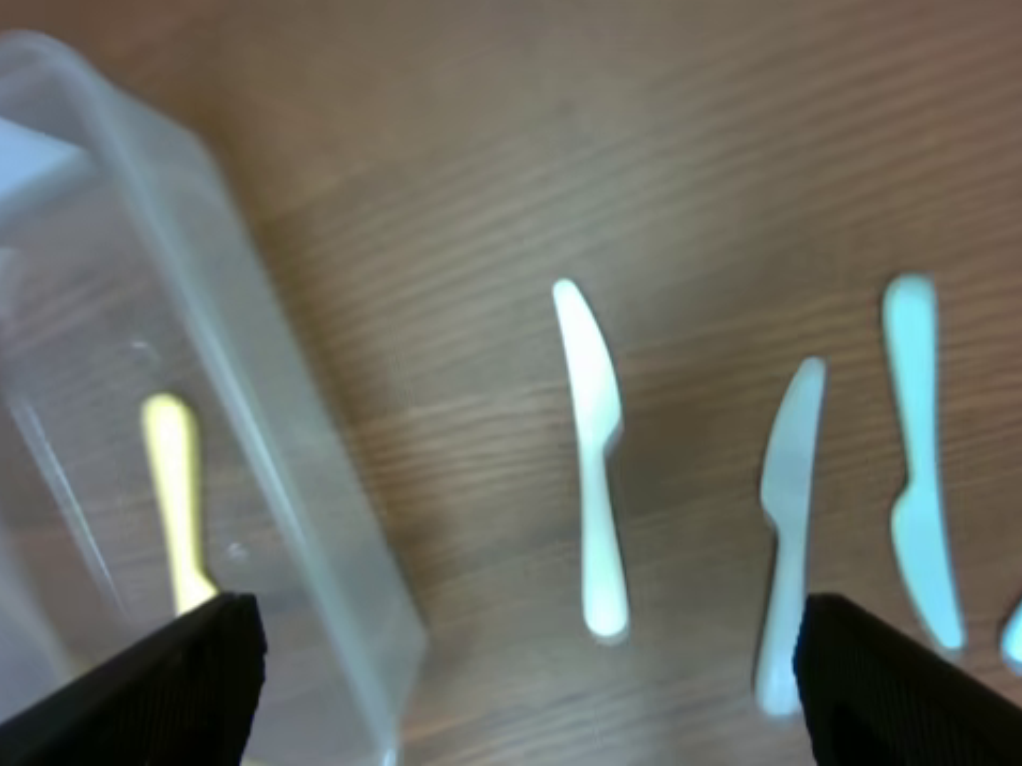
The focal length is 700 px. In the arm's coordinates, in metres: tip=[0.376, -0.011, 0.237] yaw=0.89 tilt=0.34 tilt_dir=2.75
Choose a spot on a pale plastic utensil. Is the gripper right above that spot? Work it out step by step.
Pale plastic utensil: pixel (597, 411)
Going straight down, the gripper lands at: (572, 396)
Gap right in the image ~ 0.012 m
Gap up in the image ~ -0.007 m
Image right, in the arm's axes = (cos(yaw), sin(yaw)) = (cos(0.89), sin(0.89)) = (0.629, 0.777)
Image up, in the arm's axes = (-sin(yaw), cos(yaw)) = (-0.777, 0.629)
Move = gap right * image right + gap up * image up = 0.012 * (0.629, 0.777) + (-0.007) * (-0.777, 0.629) = (0.013, 0.005) m
Goal = tip + move = (0.376, -0.011) + (0.013, 0.005) = (0.389, -0.006) m
Length of the move = sqrt(0.013**2 + 0.005**2) = 0.014 m
Lined up (within 0.02 m)? 0.014 < 0.02, so yes
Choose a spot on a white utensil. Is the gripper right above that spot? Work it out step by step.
White utensil: pixel (787, 469)
Going straight down, the gripper lands at: (572, 396)
Gap right in the image ~ 0.102 m
Gap up in the image ~ -0.033 m
Image right, in the arm's axes = (cos(yaw), sin(yaw)) = (cos(0.89), sin(0.89)) = (0.629, 0.777)
Image up, in the arm's axes = (-sin(yaw), cos(yaw)) = (-0.777, 0.629)
Move = gap right * image right + gap up * image up = 0.102 * (0.629, 0.777) + (-0.033) * (-0.777, 0.629) = (0.090, 0.058) m
Goal = tip + move = (0.376, -0.011) + (0.090, 0.058) = (0.466, 0.047) m
Length of the move = sqrt(0.090**2 + 0.058**2) = 0.107 m
Lined up (within 0.02 m)? 0.107 >= 0.02, so no
